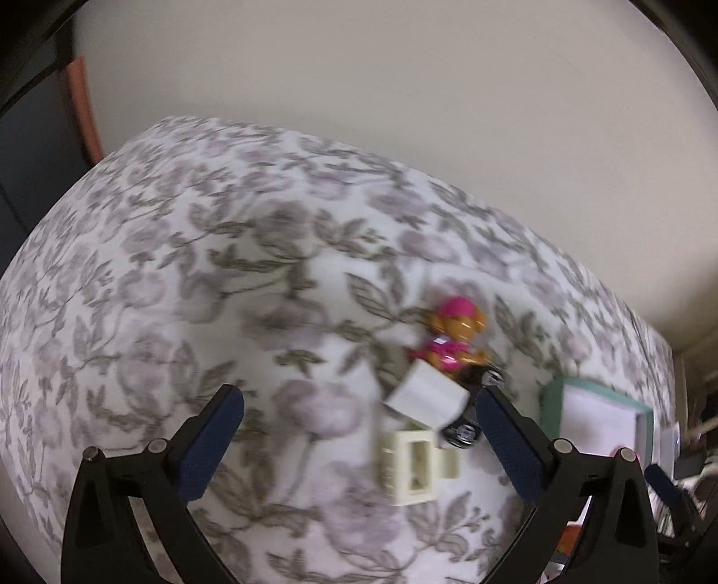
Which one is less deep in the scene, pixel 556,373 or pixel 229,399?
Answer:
It looks like pixel 229,399 is nearer.
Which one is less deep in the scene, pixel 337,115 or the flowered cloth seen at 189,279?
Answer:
It looks like the flowered cloth seen at 189,279 is nearer.
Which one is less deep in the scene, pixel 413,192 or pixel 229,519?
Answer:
It looks like pixel 229,519 is nearer.
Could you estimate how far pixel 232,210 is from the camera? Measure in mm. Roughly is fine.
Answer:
Roughly 274 mm.
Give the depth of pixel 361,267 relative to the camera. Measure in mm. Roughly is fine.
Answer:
256 mm from the camera.
